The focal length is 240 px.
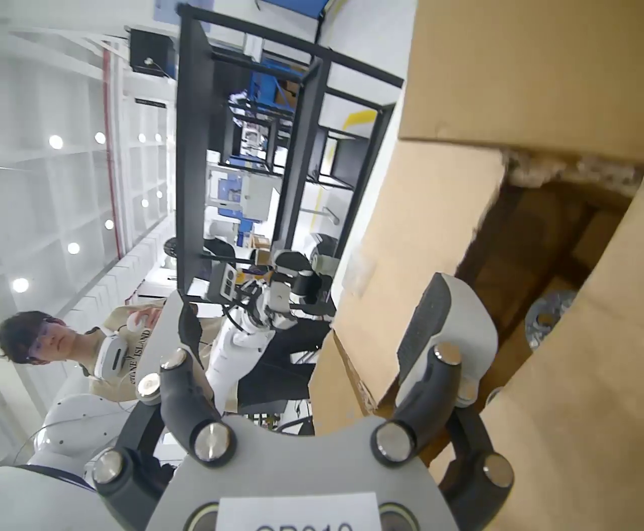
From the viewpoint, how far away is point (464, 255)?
147 millimetres

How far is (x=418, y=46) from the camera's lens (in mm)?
172

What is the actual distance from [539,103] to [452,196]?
2.60 inches

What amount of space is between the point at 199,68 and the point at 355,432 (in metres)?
0.84

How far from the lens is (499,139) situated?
0.395ft

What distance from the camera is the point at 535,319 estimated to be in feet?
0.61

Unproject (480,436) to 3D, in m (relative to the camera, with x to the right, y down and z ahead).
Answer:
(0.052, 0.052, 0.073)

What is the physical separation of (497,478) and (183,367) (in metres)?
0.10

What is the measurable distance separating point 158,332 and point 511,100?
19.4 cm

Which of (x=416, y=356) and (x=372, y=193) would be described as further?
(x=372, y=193)

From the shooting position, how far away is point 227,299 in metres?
0.41

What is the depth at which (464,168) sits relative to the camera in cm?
14.8

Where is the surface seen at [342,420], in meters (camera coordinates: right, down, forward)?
(0.030, 0.161, 0.258)

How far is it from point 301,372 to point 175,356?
0.98 meters

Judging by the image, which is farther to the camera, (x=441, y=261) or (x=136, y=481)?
(x=441, y=261)

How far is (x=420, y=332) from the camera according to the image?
0.285 ft

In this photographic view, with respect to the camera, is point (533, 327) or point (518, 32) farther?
point (533, 327)

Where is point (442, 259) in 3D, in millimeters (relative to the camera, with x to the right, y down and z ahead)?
(87, -6, 162)

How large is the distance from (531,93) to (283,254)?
1.183 ft

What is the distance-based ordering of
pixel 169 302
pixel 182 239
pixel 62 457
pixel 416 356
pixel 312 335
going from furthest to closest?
pixel 312 335, pixel 182 239, pixel 62 457, pixel 169 302, pixel 416 356

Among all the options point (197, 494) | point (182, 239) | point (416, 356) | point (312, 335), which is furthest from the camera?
point (312, 335)

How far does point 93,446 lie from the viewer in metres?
0.42

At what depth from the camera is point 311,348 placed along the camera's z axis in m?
1.05
